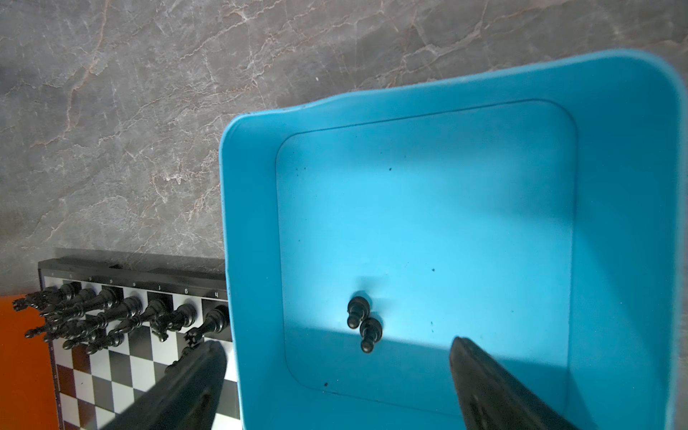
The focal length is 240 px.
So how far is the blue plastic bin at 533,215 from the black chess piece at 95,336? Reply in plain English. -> In the real scene, the blue plastic bin at 533,215 and the black chess piece at 95,336 are separated by 38.4 cm, point to point.
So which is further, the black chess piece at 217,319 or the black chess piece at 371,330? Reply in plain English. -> For the black chess piece at 217,319 versus the black chess piece at 371,330, the deeper object is the black chess piece at 217,319.
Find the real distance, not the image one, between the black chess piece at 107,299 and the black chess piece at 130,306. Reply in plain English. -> As the crow flies, the black chess piece at 107,299 to the black chess piece at 130,306 is 3.0 cm.
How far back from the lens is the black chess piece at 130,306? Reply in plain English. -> Relative to the camera, the black chess piece at 130,306 sits at a depth of 21.6 cm.
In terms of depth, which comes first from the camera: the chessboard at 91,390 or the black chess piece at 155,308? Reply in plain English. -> Of the chessboard at 91,390 and the black chess piece at 155,308, nearest the camera position is the black chess piece.
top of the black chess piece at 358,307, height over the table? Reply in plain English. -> The top of the black chess piece at 358,307 is 2.2 cm above the table.
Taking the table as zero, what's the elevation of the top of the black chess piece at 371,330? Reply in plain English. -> Measured up from the table, the highest point of the black chess piece at 371,330 is at 2.7 cm.
